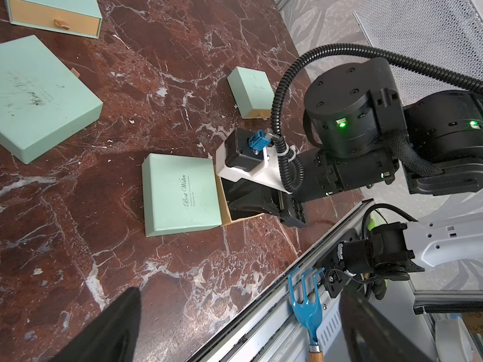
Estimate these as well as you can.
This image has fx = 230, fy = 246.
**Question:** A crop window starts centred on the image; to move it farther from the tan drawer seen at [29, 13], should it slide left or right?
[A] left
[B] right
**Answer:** B

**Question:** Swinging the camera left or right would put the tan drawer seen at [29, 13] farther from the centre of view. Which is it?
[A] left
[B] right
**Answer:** B

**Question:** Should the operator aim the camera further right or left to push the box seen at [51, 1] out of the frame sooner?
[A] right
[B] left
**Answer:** A

